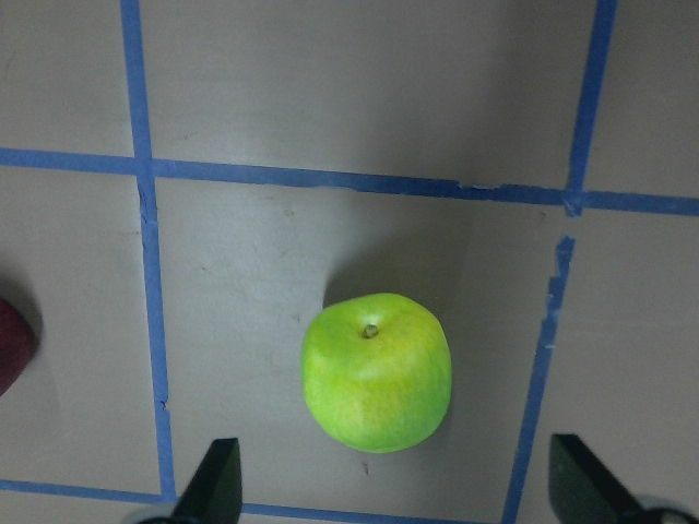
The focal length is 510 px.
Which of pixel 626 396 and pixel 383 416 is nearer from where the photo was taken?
pixel 383 416

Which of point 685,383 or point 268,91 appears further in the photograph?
point 685,383

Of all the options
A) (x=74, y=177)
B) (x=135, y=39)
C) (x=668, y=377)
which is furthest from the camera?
(x=668, y=377)

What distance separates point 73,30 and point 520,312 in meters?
0.287

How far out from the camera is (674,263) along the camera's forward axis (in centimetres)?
28.6

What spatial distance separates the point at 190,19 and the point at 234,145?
0.065 m

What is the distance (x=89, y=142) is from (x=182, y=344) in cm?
13.0

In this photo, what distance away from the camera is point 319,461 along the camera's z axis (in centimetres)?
34.5

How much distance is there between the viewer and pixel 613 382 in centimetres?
31.3

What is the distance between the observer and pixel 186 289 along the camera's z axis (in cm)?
30.5

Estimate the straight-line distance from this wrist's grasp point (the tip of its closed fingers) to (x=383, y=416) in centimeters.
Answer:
8.0

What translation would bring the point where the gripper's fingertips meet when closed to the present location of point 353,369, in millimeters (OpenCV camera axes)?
(-12, -8, 78)

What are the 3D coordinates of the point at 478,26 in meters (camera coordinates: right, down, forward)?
(0.062, -0.117, 0.250)

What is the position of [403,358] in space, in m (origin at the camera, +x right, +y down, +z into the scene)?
(0.024, 0.045, 0.240)

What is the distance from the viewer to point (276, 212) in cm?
28.6

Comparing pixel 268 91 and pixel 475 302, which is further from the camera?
pixel 475 302

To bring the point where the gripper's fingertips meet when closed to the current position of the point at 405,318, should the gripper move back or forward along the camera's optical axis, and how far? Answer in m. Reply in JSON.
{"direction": "forward", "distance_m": 0.096}

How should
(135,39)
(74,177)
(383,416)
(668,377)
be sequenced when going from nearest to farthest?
(383,416) → (135,39) → (74,177) → (668,377)

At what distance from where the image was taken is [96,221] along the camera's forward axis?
0.961ft

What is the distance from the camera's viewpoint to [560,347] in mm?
307

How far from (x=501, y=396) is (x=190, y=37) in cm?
27.4

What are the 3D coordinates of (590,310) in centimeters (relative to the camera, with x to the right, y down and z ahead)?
(14.0, 2.7, 29.8)

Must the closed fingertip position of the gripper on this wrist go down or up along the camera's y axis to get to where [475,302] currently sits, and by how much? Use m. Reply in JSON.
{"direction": "up", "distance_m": 0.034}

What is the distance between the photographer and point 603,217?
0.914 ft

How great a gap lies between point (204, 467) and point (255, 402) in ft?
0.688

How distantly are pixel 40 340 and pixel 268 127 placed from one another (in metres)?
0.202

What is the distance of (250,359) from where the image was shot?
320 mm
